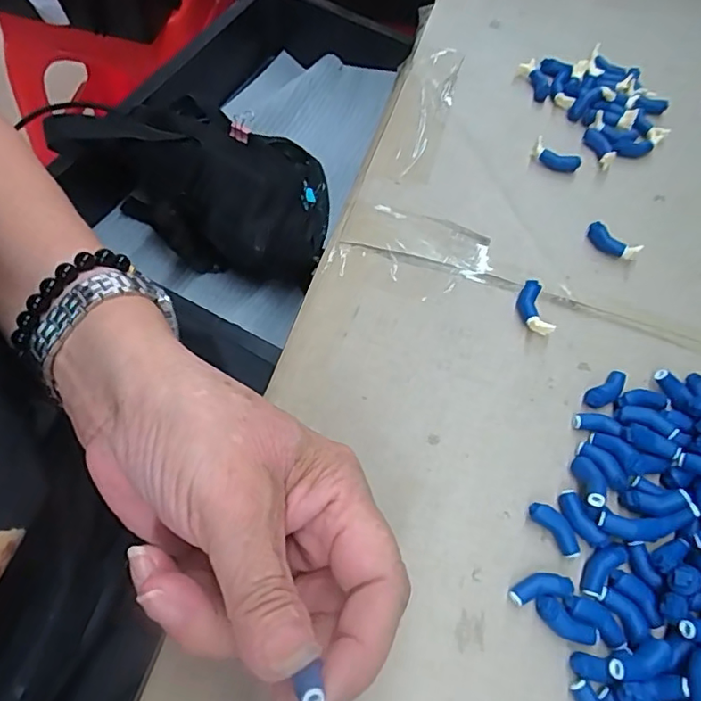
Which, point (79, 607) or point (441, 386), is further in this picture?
point (79, 607)

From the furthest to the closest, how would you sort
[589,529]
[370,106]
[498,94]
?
1. [370,106]
2. [498,94]
3. [589,529]

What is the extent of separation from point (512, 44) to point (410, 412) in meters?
0.29

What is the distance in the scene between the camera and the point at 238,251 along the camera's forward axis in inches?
20.80

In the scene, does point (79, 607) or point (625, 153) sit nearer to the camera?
point (79, 607)

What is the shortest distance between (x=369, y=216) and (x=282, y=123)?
0.45 metres

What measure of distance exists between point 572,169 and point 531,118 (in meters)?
0.05

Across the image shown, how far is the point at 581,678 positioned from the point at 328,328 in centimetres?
17.6

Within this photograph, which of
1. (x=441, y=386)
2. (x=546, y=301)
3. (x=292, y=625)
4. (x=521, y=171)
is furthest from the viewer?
(x=521, y=171)

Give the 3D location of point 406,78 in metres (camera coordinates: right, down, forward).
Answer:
(0.037, -0.180, 0.366)

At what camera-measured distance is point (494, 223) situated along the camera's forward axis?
0.30 m

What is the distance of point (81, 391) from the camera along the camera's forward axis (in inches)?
7.84

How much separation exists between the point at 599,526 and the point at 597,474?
0.02m

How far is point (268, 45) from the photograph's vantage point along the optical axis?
71.3 cm

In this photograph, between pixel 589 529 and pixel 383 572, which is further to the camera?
pixel 589 529

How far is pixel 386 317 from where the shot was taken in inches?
10.78

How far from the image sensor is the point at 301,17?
2.222ft

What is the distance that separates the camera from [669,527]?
229 millimetres

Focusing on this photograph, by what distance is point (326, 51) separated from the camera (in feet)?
2.26

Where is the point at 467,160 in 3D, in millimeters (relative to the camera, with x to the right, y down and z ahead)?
(69, -113, 329)

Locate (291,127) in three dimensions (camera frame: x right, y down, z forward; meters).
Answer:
(-0.074, -0.278, 0.691)

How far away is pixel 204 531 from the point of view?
166 millimetres

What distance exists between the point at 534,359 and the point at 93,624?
26.6 centimetres
